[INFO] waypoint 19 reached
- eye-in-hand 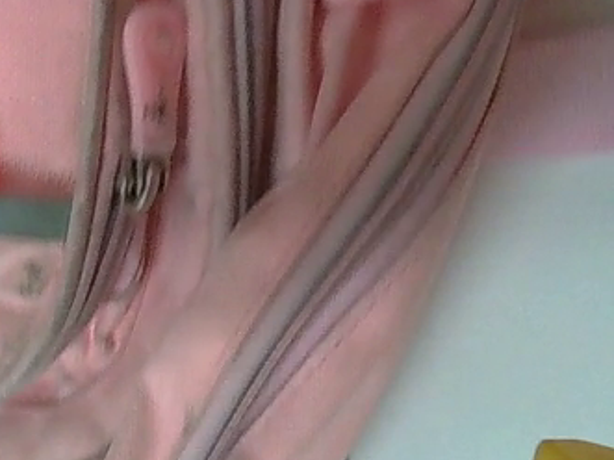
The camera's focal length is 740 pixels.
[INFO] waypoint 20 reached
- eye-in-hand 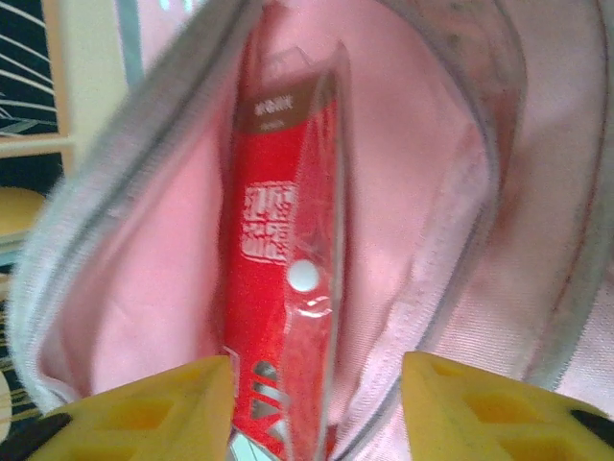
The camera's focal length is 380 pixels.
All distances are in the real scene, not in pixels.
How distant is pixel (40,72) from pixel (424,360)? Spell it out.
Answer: fifty-six centimetres
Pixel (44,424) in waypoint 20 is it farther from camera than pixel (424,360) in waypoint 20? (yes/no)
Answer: no
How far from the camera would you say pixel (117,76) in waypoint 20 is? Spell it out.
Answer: fifty centimetres
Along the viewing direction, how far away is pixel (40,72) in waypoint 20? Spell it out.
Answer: forty-five centimetres
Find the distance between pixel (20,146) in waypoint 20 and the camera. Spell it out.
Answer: fifty-four centimetres
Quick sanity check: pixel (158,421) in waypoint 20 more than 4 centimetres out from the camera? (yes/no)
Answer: yes
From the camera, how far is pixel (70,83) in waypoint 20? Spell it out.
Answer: forty-eight centimetres
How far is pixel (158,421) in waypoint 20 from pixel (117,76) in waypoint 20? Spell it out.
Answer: fifty-five centimetres
